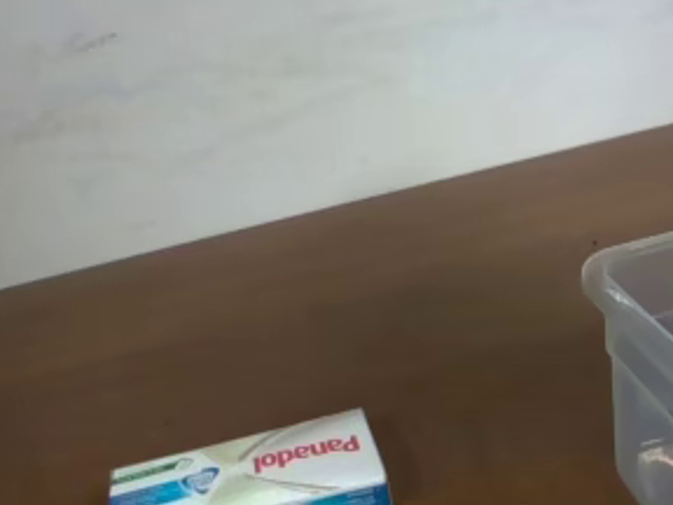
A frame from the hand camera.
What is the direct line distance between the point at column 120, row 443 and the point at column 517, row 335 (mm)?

230

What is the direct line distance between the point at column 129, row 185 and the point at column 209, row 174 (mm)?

65

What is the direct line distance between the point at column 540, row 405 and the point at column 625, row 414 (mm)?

86

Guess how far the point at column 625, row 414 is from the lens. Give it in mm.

291

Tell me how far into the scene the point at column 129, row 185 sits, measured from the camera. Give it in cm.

61.2

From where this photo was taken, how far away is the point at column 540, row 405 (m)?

0.375

